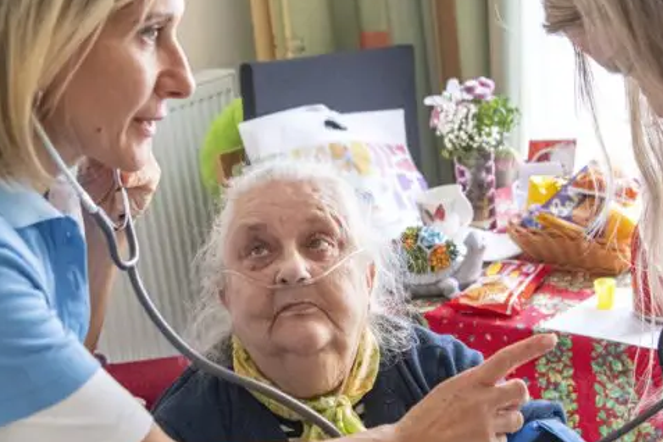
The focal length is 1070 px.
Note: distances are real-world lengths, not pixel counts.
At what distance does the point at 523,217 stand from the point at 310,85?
0.97 meters

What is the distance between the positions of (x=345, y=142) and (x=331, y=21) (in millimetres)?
956

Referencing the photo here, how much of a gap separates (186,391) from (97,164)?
0.33 m

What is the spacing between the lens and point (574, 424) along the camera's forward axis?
1851 mm

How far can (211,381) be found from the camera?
1.36m

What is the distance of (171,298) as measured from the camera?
3.20 meters

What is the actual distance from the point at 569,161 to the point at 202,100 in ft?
3.86

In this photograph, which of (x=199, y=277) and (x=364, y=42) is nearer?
(x=199, y=277)

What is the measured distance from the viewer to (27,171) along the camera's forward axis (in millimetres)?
920

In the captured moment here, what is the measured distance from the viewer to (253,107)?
9.59ft

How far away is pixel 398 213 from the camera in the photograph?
2470 millimetres

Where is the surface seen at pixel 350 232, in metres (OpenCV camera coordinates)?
(0.03, 0.02, 1.46)

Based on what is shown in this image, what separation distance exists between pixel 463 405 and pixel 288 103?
2.06 metres

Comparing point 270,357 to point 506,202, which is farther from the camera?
point 506,202

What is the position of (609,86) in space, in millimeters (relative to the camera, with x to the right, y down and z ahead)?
(337, -162, 1300)

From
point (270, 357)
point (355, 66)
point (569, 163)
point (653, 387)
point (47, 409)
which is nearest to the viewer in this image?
point (47, 409)

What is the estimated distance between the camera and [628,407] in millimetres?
1788

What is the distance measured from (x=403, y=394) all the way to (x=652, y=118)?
1.68 ft

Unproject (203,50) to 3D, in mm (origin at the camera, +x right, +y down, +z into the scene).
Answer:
(-395, -524, 3383)

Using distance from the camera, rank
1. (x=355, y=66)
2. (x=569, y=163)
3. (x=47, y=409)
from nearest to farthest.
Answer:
1. (x=47, y=409)
2. (x=569, y=163)
3. (x=355, y=66)

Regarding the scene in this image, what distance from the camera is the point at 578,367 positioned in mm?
1811

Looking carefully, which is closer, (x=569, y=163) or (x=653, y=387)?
(x=653, y=387)

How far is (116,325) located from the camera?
2.98m
